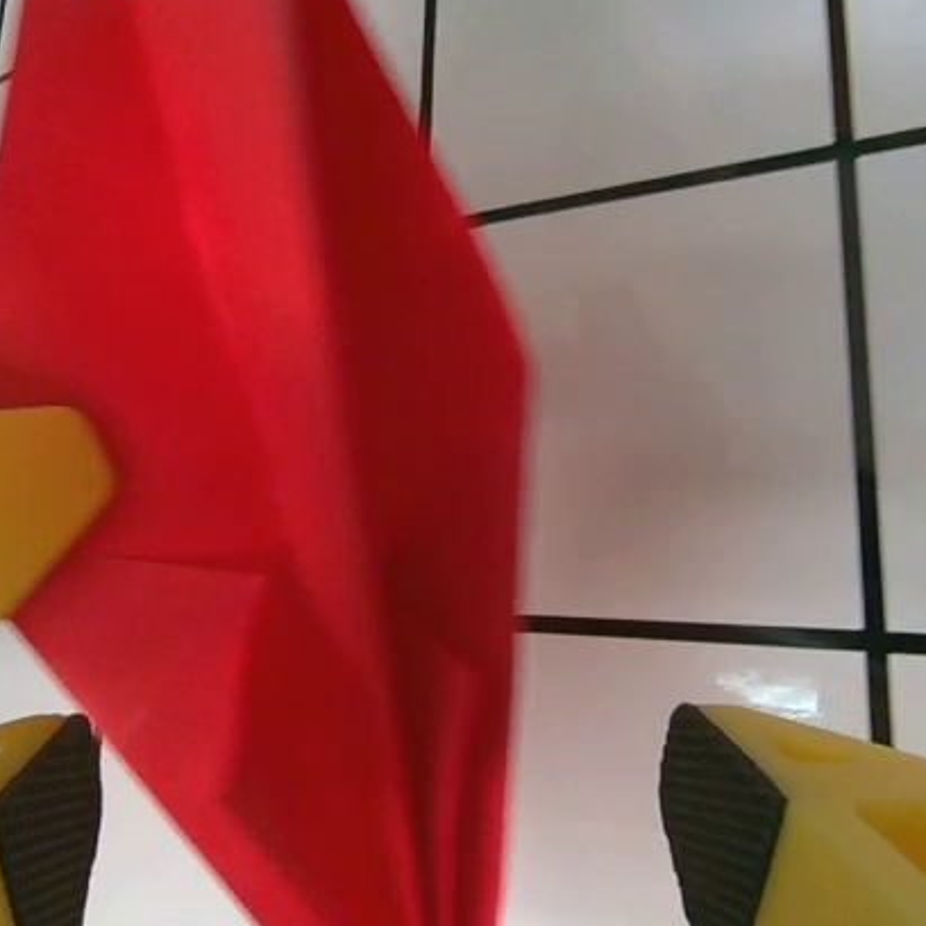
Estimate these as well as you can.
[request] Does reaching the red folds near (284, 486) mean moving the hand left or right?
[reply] left
